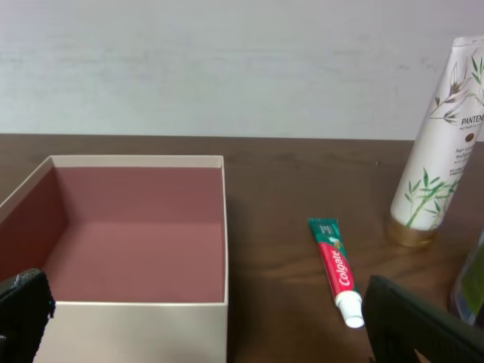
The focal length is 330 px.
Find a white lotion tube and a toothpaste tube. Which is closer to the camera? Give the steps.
White lotion tube: pixel (461, 100), depth ≈ 27.3 cm
Toothpaste tube: pixel (324, 226), depth ≈ 37.1 cm
Comparison: 27.3 < 37.1
Closer to the camera: white lotion tube
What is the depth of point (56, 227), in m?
0.362
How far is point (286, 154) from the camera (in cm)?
55.3
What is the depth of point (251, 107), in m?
0.574
